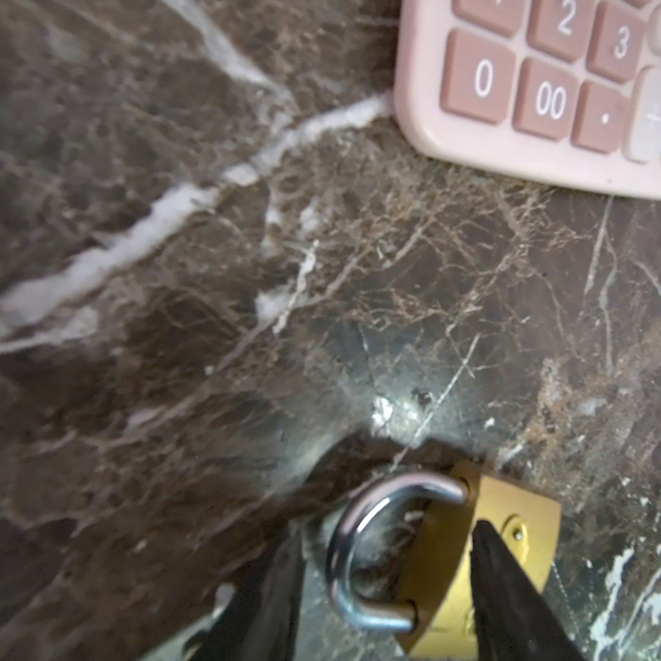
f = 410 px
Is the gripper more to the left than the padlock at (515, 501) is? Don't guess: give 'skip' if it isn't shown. yes
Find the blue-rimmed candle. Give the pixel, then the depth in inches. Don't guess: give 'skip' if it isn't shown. skip
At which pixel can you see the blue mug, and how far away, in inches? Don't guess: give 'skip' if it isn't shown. skip
